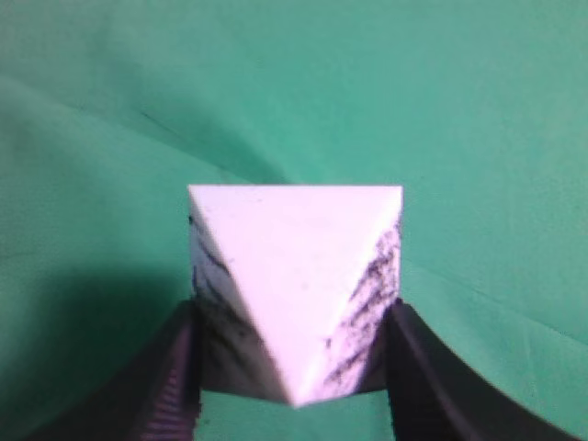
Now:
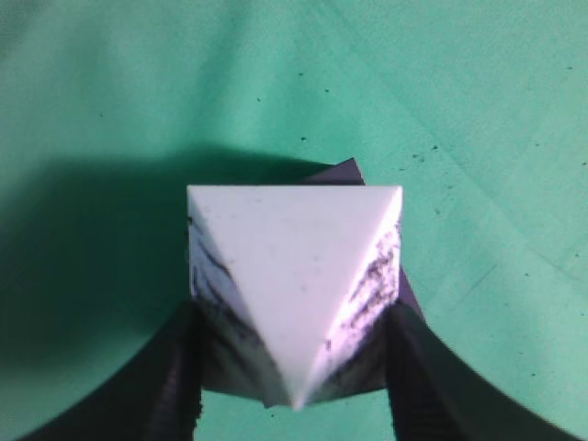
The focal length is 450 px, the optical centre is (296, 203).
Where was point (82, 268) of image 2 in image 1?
out of view
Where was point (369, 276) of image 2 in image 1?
moved
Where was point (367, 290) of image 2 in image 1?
moved
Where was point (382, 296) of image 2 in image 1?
moved
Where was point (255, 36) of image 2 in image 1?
out of view
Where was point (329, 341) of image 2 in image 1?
moved
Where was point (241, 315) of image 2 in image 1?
moved
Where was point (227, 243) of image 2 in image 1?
moved
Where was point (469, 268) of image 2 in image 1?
[62, 148]
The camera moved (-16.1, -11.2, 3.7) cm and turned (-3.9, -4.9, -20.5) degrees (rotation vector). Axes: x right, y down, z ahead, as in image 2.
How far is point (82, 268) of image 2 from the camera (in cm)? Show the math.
Same point in image 1: out of view, so can't triangulate
Depth ≈ 19.5 cm
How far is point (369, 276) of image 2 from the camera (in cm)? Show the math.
Same point in image 1: it moved, so can't triangulate
Depth ≈ 10.5 cm
